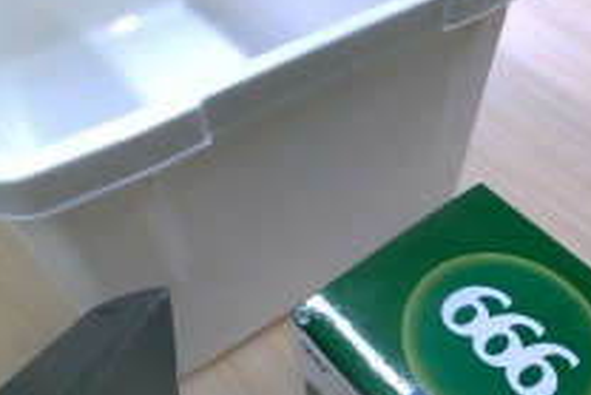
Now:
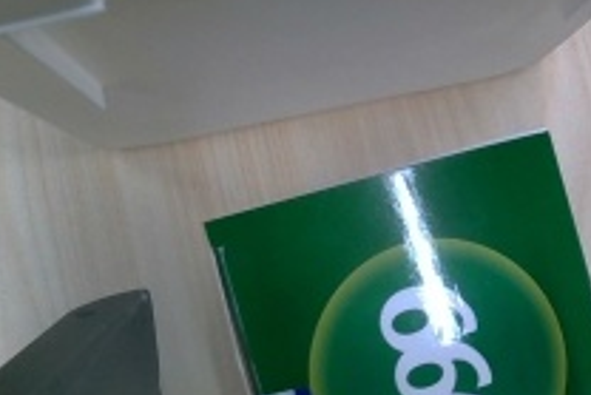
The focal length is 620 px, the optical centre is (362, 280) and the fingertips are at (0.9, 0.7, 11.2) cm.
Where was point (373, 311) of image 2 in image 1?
[436, 317]
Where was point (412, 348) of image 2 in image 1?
[477, 330]
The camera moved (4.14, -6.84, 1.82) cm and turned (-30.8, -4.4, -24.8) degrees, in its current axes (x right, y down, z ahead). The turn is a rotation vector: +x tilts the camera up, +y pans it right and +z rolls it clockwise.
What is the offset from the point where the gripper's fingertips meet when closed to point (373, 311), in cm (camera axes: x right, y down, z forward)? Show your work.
In image 1: (436, 317)
Lens distortion: small
With the camera's turn undone = (436, 317) rotated by (30.8, 4.4, 24.8) degrees = (548, 14)
Shift in y = 14 - 311 = -297 px
Pixels from centre = 14 - 280 = -266 px
Depth = (focal length × move down - pixels from centre × move ahead) / shift = (620 × (-6.84) - (-266) × 1.82) / (-297) = (-4240.8 - (-484.12)) / (-297) = -3756.68 / (-297) = 12.6 cm
Right of the camera = (x - centre x) × depth / focal length = (373 - 362) × 12.6 / 620 = 0.2 cm
Down from the camera = (y - centre y) × depth / focal length = (311 - 280) × 12.6 / 620 = 0.6 cm
Offset = (right, down, depth) - fingertips = (0.2, 0.6, 12.6) - (0.9, 0.7, 11.2) = (-0.7, -0.1, 1.4) cm
If I closed now, would that point be between the fingertips? maybe
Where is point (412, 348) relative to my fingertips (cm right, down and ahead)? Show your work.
In image 1: (477, 330)
Lens distortion: small
With the camera's turn undone = (477, 330) rotated by (30.8, 4.4, 24.8) degrees = (581, 48)
Shift in y = 48 - 348 = -300 px
Pixels from centre = 48 - 280 = -232 px
Depth = (focal length × move down - pixels from centre × move ahead) / shift = (620 × (-6.84) - (-232) × 1.82) / (-300) = (-4240.8 - (-422.24)) / (-300) = -3818.56 / (-300) = 12.7 cm
Right of the camera = (x - centre x) × depth / focal length = (412 - 362) × 12.7 / 620 = 1.0 cm
Down from the camera = (y - centre y) × depth / focal length = (348 - 280) × 12.7 / 620 = 1.4 cm
Offset = (right, down, depth) - fingertips = (1.0, 1.4, 12.7) - (0.9, 0.7, 11.2) = (0.1, 0.7, 1.5) cm
If I closed now, would that point be between the fingertips? maybe
